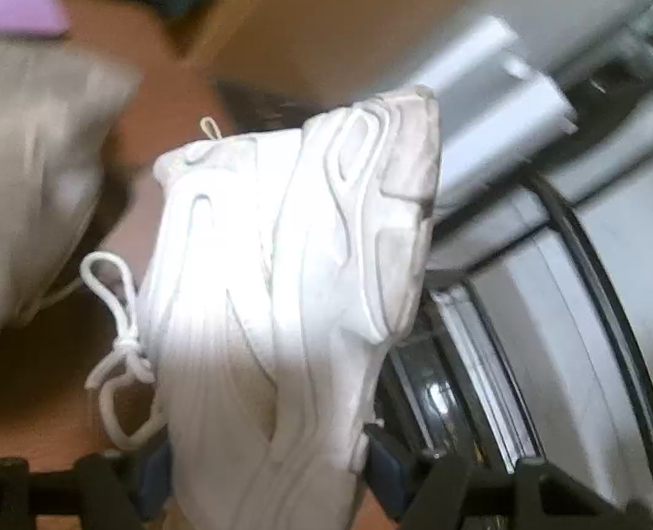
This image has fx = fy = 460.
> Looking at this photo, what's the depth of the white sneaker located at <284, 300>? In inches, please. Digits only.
5.0
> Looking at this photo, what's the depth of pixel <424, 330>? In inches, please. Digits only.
24.0
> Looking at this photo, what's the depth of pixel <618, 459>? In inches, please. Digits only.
47.9
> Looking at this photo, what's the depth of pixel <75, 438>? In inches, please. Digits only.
9.3
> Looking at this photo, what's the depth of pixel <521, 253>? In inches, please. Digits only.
50.9
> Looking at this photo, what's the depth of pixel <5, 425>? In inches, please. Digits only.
8.2
